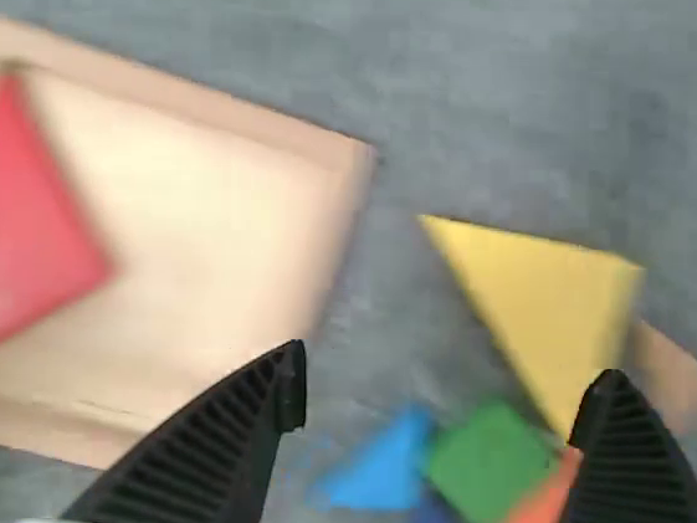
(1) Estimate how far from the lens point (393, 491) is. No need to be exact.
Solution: Approximately 179 mm
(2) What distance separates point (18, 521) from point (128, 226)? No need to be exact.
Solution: Approximately 103 mm
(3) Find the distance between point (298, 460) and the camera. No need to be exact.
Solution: Approximately 186 mm
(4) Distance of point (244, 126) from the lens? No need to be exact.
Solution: Approximately 171 mm
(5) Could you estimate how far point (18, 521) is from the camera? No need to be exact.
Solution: Approximately 180 mm
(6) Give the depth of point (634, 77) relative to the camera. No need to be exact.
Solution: Approximately 188 mm
